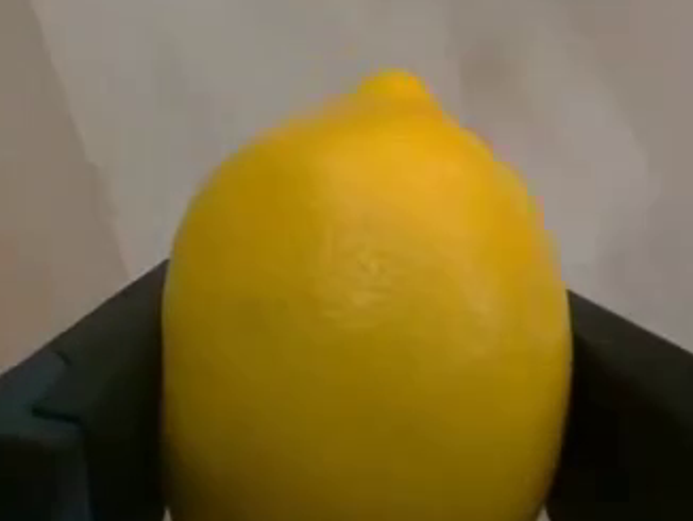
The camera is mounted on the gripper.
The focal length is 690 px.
Input: Determine whether the yellow lemon @ x=364, y=322 is within 4 inches of the end-effector fingertips.
Output: yes
